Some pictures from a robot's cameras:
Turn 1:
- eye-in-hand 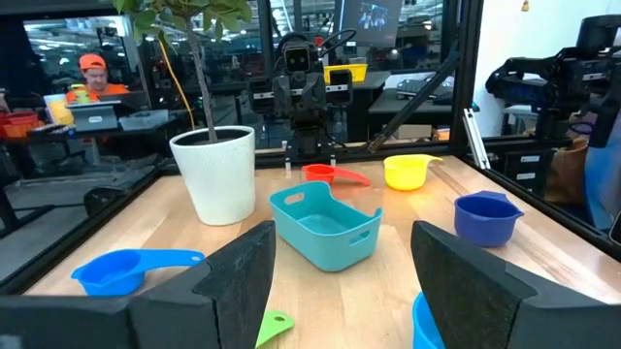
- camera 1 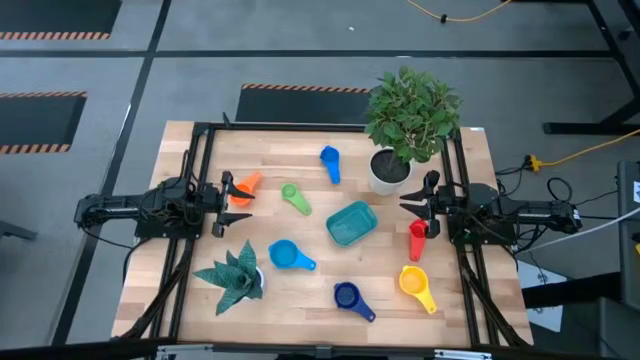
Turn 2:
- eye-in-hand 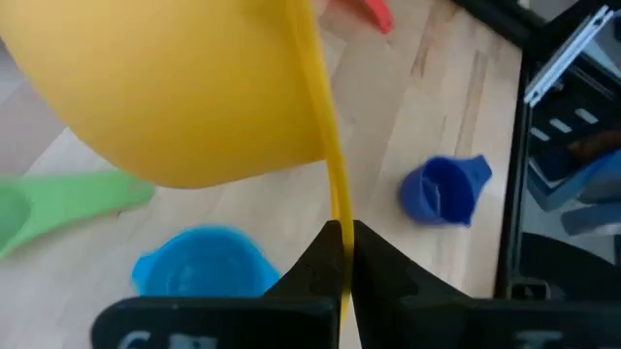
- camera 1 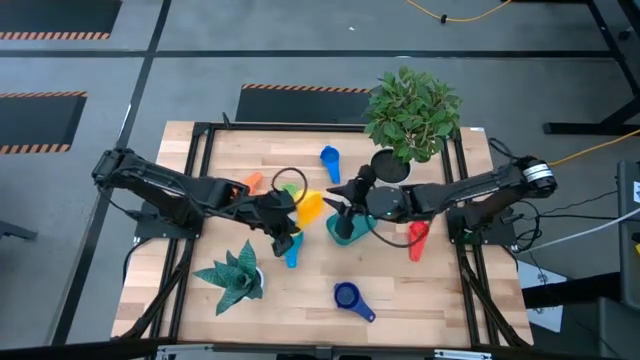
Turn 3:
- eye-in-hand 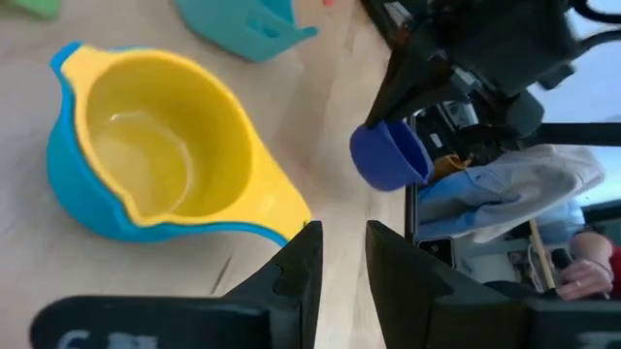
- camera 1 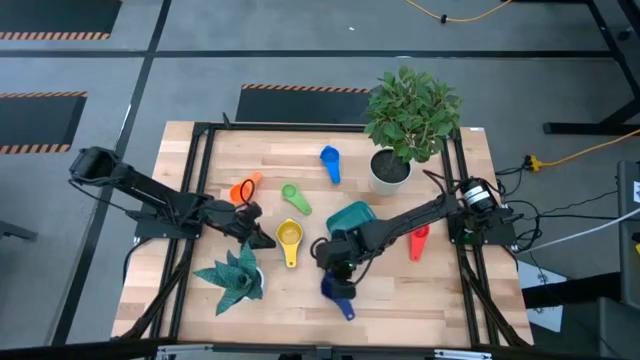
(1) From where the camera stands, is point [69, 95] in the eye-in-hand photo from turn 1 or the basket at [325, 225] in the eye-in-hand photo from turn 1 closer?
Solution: basket at [325, 225] in the eye-in-hand photo from turn 1
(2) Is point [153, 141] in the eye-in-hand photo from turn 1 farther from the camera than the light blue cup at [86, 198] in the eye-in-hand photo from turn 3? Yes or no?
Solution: Yes
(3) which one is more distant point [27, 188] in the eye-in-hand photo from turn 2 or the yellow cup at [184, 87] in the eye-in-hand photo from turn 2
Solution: point [27, 188] in the eye-in-hand photo from turn 2
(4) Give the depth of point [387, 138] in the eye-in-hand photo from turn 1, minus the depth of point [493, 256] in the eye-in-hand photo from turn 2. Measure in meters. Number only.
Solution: 0.38
